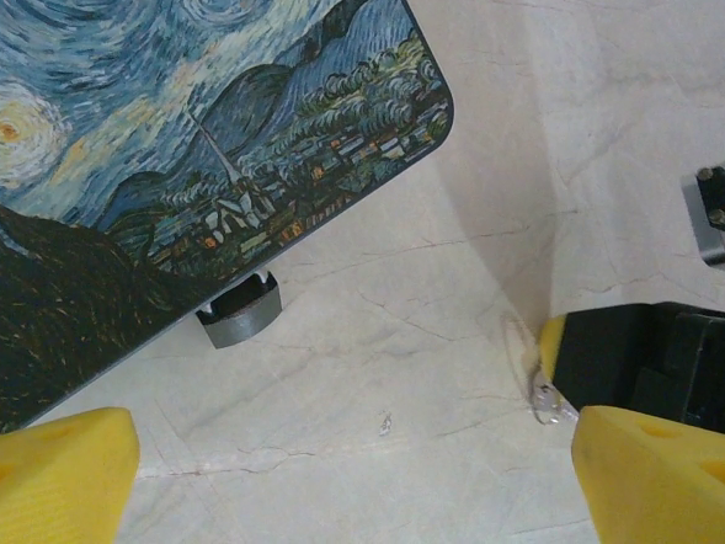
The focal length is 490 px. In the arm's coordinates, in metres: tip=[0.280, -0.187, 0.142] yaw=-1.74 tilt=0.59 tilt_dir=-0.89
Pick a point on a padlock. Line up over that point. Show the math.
Padlock: at (238, 313)
Going straight down, the gripper lands at: (242, 335)
Error right in the picture ≈ -0.004 m
Error up in the picture ≈ 0.011 m
Picture right, in the arm's axes = (cos(yaw), sin(yaw)) = (cos(-1.74), sin(-1.74)) = (-0.168, -0.986)
Picture up, in the arm's axes = (-sin(yaw), cos(yaw)) = (0.986, -0.168)
Move = error right * picture right + error up * picture up = -0.004 * (-0.168, -0.986) + 0.011 * (0.986, -0.168) = (0.012, 0.002) m
Target = tip + move = (0.280, -0.187) + (0.012, 0.002) = (0.292, -0.185) m
Distance to move = sqrt(0.012^2 + 0.002^2) = 0.012 m
Lined up to begin with (within 0.02 m)? 0.012 < 0.02, so yes
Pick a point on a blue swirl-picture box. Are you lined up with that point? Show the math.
Blue swirl-picture box: at (149, 138)
Going straight down, the gripper lands at: (242, 335)
Error right in the picture ≈ -0.035 m
Error up in the picture ≈ 0.063 m
Picture right, in the arm's axes = (cos(yaw), sin(yaw)) = (cos(-1.74), sin(-1.74)) = (-0.168, -0.986)
Picture up, in the arm's axes = (-sin(yaw), cos(yaw)) = (0.986, -0.168)
Move = error right * picture right + error up * picture up = -0.035 * (-0.168, -0.986) + 0.063 * (0.986, -0.168) = (0.068, 0.024) m
Target = tip + move = (0.280, -0.187) + (0.068, 0.024) = (0.348, -0.163) m
Distance to move = sqrt(0.068^2 + 0.024^2) = 0.072 m
Lined up (within 0.02 m)? 0.072 >= 0.02, so no
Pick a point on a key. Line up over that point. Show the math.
Key: at (545, 396)
Going straight down, the gripper lands at: (242, 335)
Error right in the picture ≈ 0.175 m
Error up in the picture ≈ -0.054 m
Picture right, in the arm's axes = (cos(yaw), sin(yaw)) = (cos(-1.74), sin(-1.74)) = (-0.168, -0.986)
Picture up, in the arm's axes = (-sin(yaw), cos(yaw)) = (0.986, -0.168)
Move = error right * picture right + error up * picture up = 0.175 * (-0.168, -0.986) + (-0.054) * (0.986, -0.168) = (-0.083, -0.163) m
Target = tip + move = (0.280, -0.187) + (-0.083, -0.163) = (0.197, -0.350) m
Distance to move = sqrt((-0.083)^2 + (-0.163)^2) = 0.183 m
Lined up to begin with (within 0.02 m)? 0.183 >= 0.02, so no
